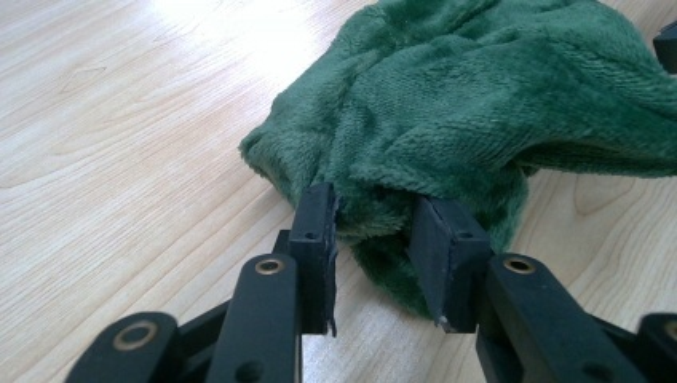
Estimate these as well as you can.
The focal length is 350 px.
The cloth at (479, 102) to the spot at (136, 195), how far?
Options: 16.5 cm | 113.4 cm | 59.7 cm | 31.4 cm
16.5 cm
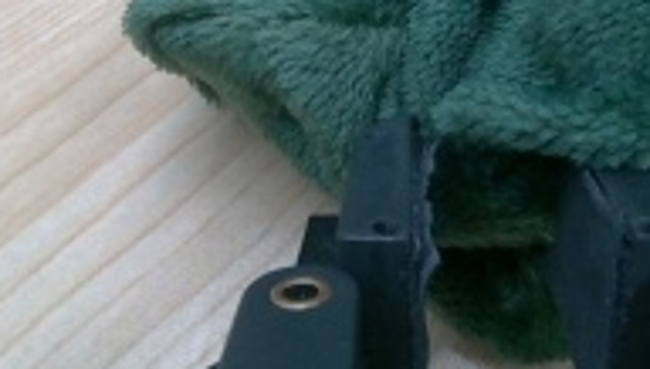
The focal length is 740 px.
The spot at (451, 191) to the spot at (648, 113), how far?
Options: 5.0 cm | 2.6 cm | 9.4 cm
2.6 cm
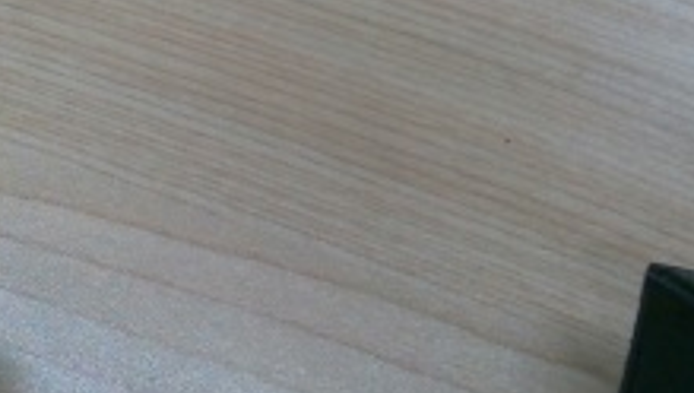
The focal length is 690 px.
The spot at (283, 372) to the spot at (137, 33), how far?
Options: 6.9 cm | 11.6 cm
6.9 cm
